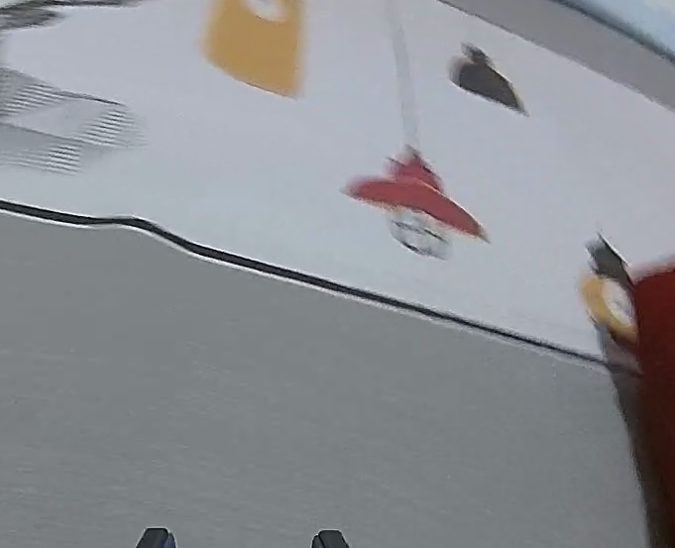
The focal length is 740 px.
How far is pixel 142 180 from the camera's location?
1.048 feet

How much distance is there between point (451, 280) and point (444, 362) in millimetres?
50

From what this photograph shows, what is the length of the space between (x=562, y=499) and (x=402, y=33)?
0.327 metres

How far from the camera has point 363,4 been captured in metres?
0.494

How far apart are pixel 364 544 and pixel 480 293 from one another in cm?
15.0

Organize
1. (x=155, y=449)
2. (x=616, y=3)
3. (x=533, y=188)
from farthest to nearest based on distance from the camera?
(x=616, y=3) > (x=533, y=188) > (x=155, y=449)

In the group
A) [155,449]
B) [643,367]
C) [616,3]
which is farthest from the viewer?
[616,3]

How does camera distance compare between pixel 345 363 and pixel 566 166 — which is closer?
pixel 345 363

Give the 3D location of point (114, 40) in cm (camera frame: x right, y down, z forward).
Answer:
(-11.6, -12.8, 37.1)

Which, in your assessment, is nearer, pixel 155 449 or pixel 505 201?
pixel 155 449

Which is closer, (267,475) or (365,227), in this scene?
(267,475)

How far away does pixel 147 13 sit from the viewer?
397 millimetres

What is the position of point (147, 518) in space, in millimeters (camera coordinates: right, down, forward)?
(-63, 82, 233)

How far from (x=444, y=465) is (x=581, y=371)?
0.358ft

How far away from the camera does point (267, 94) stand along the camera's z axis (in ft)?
1.276

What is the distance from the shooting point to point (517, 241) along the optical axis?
403mm

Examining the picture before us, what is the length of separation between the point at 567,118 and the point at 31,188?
38.0cm

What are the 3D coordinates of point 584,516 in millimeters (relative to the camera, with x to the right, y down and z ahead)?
(114, 105, 308)

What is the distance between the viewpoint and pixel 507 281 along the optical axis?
0.378m

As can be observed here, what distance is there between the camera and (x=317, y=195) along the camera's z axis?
14.05 inches

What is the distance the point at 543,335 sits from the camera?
36.5 cm

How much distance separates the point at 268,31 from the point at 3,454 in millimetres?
297

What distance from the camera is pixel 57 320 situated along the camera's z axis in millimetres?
264
